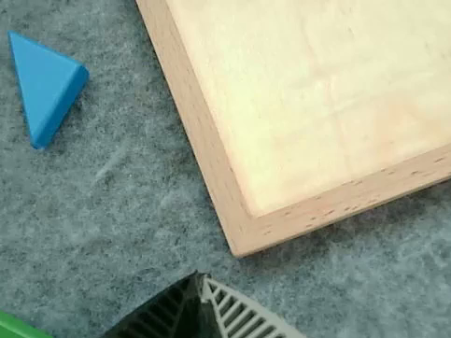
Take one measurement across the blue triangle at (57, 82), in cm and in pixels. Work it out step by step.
Physical span: about 2.4 cm
Opposite edges: (20, 91), (88, 76)
Span in pixels = sqrt((88 - 20)^2 + (91 - 76)^2) = 70 px
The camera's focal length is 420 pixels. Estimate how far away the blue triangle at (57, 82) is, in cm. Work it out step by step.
Depth = focal length * physical span / span in pixels = 420 * 2.4 / 70 = 14.4 cm
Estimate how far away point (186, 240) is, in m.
0.142
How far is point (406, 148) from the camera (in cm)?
13.4
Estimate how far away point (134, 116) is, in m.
0.152
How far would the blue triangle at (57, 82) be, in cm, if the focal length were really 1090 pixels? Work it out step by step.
Depth = focal length * physical span / span in pixels = 1090 * 2.4 / 70 = 37.4 cm
